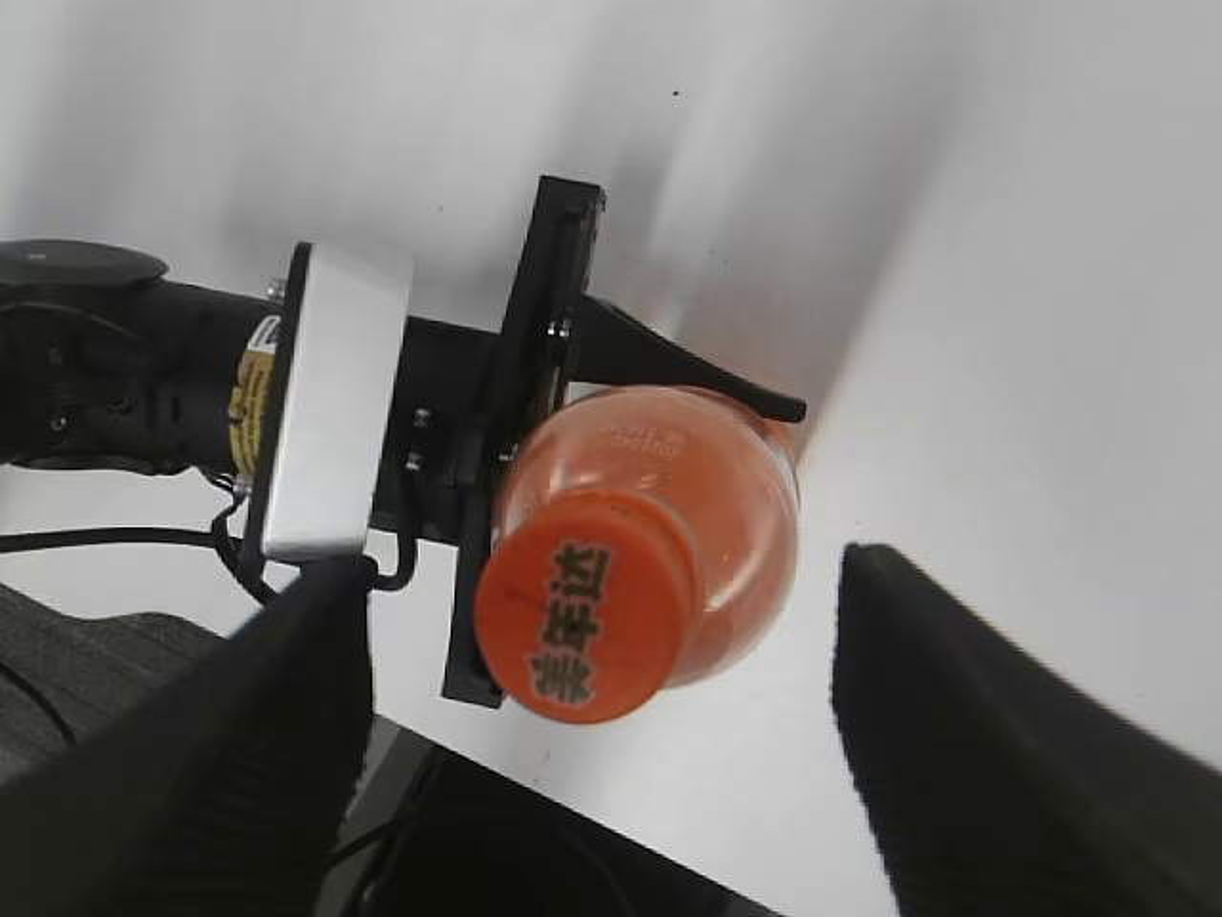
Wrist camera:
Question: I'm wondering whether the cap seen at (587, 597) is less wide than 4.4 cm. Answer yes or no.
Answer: Yes

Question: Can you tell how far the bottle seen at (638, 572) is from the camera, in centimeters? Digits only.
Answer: 12.6

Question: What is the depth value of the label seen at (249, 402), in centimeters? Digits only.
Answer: 27.0

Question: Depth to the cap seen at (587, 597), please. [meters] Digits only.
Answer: 0.126

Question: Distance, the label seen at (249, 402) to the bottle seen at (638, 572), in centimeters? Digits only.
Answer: 18.1

